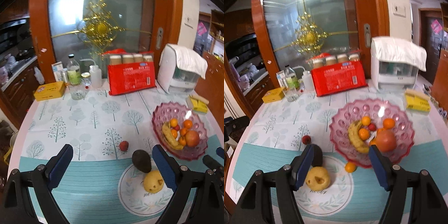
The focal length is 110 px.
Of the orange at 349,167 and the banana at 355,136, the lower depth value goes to the orange.
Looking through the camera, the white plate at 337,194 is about 229 mm away.
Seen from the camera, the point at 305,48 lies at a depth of 592 mm.
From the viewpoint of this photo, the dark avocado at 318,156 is 289 mm away.
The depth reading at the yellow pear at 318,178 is 232 mm.
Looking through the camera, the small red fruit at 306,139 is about 359 mm away.
